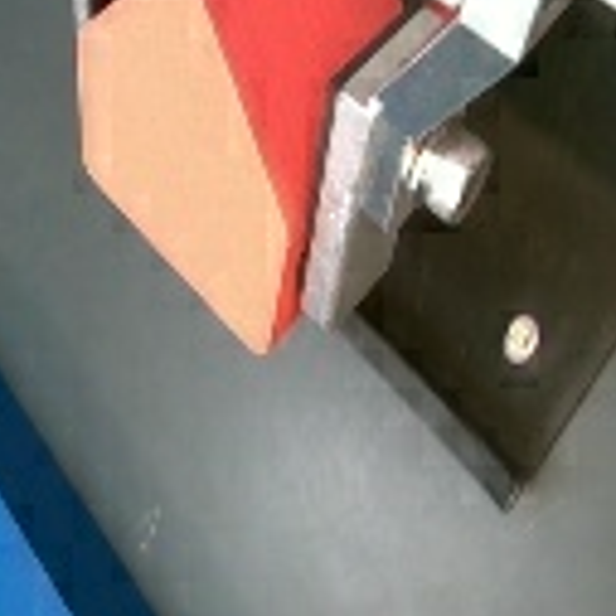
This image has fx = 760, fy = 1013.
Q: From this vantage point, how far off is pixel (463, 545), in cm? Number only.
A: 27.2
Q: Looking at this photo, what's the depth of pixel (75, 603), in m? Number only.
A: 0.265
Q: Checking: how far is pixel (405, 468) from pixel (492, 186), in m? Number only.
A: 0.079
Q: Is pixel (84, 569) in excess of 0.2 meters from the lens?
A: yes
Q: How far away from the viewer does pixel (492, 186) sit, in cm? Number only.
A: 27.3
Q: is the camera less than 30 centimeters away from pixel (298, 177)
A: yes
